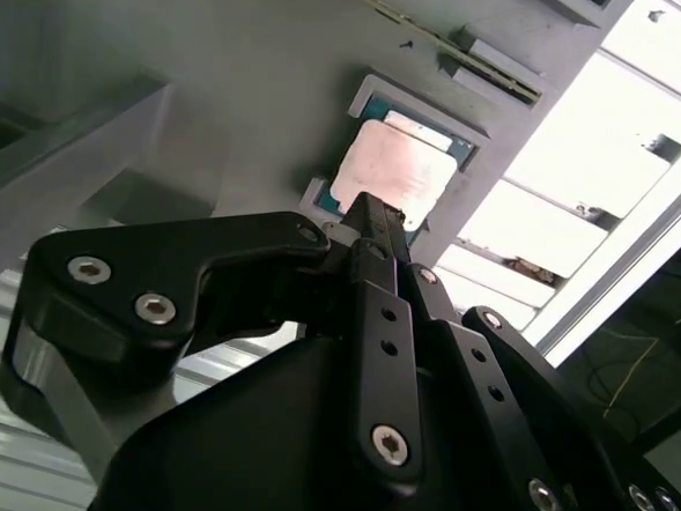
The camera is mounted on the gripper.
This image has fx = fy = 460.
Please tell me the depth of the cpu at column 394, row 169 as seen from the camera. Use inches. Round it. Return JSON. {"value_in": 7}
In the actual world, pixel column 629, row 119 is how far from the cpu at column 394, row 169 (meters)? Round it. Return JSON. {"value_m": 0.11}
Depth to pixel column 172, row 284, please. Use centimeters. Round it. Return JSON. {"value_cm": 8}
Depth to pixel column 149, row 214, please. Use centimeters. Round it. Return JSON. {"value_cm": 22}
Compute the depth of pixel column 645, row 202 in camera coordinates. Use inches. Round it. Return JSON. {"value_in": 8}
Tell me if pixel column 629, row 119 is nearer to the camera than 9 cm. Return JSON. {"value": false}
